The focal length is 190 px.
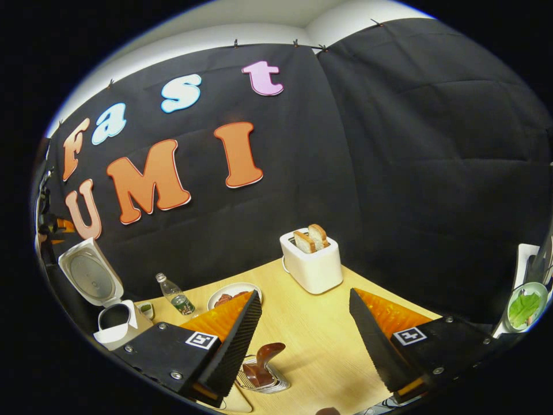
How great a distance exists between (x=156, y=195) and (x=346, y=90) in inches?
40.33

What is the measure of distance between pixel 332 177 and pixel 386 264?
1.930ft

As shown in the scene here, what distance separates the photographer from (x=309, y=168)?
0.829 m

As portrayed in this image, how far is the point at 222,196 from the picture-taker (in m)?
0.731

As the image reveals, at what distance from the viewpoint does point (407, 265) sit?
25.80 inches

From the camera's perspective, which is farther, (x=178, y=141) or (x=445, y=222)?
(x=178, y=141)

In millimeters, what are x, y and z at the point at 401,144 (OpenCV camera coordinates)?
(485, -290, 567)

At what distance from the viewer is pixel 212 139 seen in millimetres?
676

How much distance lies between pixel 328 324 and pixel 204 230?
60.4 centimetres

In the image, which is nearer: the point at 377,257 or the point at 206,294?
the point at 206,294

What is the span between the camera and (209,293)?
626mm

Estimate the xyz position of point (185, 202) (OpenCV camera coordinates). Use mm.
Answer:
(-371, -27, 683)

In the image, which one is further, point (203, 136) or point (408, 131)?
point (203, 136)

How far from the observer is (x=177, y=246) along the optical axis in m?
0.694

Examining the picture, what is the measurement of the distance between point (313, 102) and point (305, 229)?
70.4 centimetres

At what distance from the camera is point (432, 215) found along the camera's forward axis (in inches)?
20.38

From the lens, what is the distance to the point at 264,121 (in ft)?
2.397
